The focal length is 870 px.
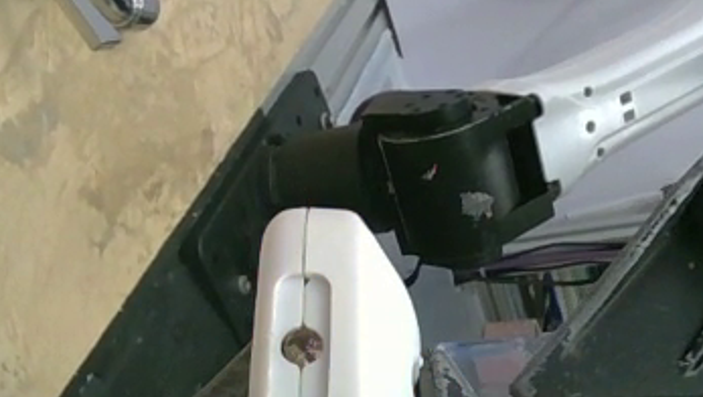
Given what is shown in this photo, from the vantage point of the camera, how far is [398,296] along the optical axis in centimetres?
11.6

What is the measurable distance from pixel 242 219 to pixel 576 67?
0.647ft

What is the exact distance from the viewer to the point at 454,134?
412 millimetres

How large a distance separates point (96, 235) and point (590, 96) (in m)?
0.260

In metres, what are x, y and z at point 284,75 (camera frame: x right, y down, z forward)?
(-0.040, -0.075, 0.539)

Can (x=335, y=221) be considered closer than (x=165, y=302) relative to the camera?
Yes

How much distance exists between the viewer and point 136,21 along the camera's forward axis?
0.368 metres

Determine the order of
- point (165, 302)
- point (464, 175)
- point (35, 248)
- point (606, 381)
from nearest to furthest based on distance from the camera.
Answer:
point (606, 381), point (35, 248), point (165, 302), point (464, 175)

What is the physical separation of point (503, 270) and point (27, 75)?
56.9 cm

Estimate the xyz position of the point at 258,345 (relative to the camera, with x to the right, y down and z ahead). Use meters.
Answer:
(-0.011, 0.018, 0.107)

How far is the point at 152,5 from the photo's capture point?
37.4cm

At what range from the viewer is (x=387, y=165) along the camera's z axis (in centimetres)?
43.3

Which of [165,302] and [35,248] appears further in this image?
[165,302]

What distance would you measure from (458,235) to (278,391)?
33.0 cm

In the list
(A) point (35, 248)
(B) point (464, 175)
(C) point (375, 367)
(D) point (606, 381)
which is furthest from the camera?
(B) point (464, 175)

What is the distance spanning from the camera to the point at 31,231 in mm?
317

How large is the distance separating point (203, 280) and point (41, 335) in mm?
108

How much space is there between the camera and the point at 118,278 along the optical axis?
1.177 feet

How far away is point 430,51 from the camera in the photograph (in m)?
0.746

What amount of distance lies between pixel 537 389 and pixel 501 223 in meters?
0.279

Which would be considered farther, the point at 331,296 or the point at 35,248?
the point at 35,248

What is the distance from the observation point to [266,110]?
50.7cm

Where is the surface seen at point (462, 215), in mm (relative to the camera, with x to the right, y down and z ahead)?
(55, 9, 423)
